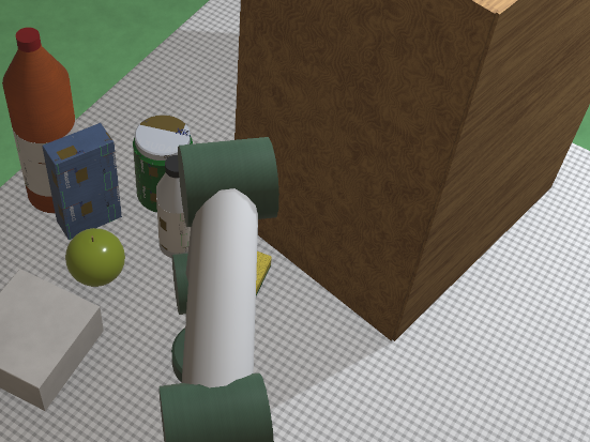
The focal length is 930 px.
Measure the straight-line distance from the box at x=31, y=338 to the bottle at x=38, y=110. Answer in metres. around 0.30 meters
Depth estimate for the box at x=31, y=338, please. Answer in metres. around 1.19 meters
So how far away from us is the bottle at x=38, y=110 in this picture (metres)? around 1.23 meters
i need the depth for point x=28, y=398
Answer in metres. around 1.19 meters
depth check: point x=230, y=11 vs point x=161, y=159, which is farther point x=230, y=11
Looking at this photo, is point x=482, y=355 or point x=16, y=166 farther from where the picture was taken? point x=16, y=166
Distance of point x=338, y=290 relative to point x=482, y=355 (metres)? around 0.22 meters
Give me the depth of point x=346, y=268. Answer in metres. around 1.28 meters
